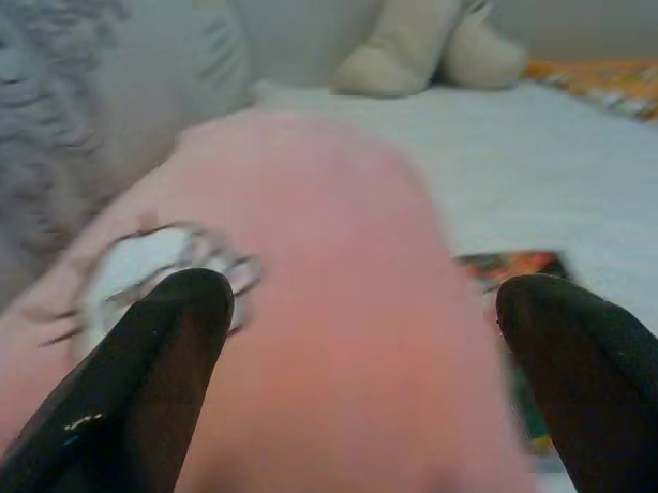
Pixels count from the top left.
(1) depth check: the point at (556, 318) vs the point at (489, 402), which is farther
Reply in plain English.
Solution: The point at (489, 402) is the farther one.
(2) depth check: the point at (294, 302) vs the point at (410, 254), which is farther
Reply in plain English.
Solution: The point at (410, 254) is the farther one.
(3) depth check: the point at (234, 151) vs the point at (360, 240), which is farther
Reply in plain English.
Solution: The point at (234, 151) is the farther one.
